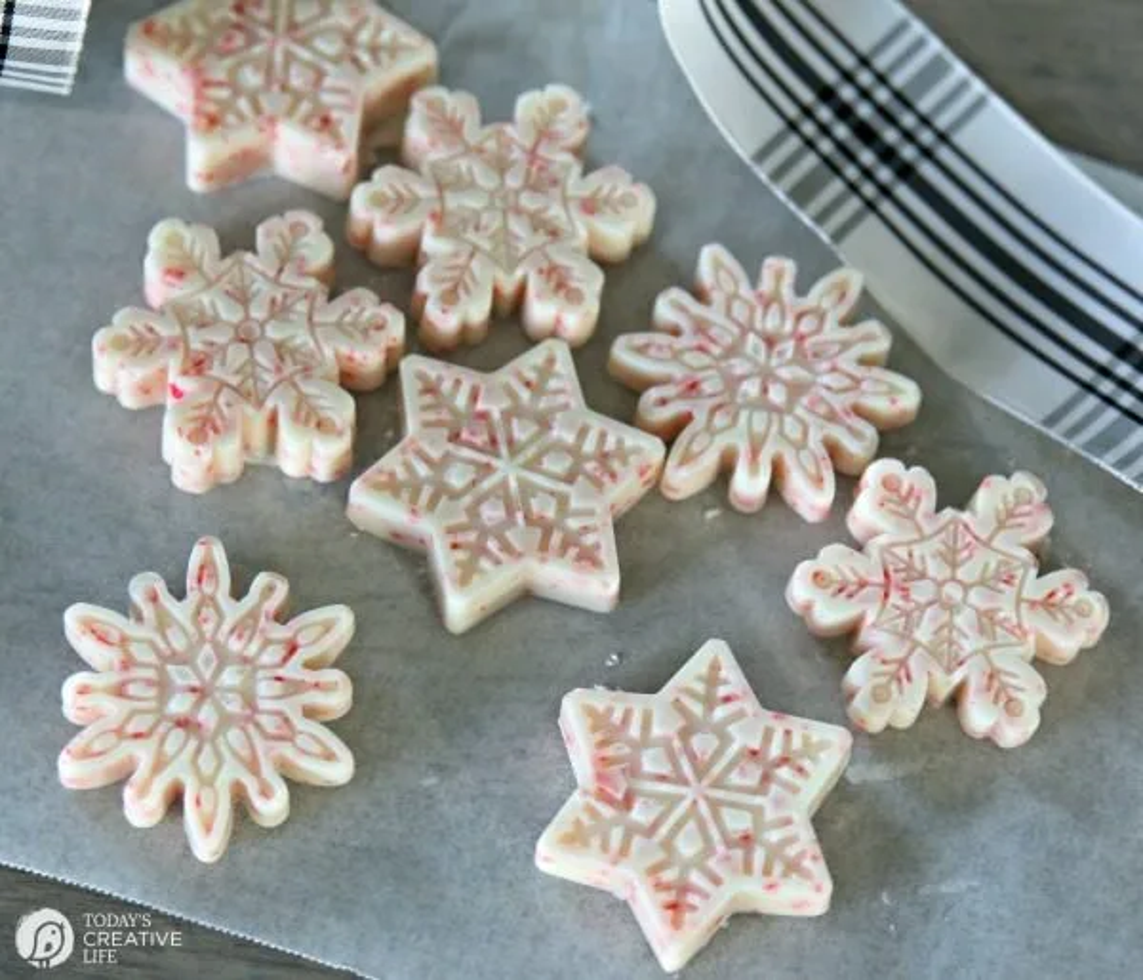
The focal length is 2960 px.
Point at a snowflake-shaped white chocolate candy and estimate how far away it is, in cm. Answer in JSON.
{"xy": [696, 805], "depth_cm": 43.7}
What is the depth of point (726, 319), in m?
0.482
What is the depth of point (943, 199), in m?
0.494
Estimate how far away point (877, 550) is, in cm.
46.2
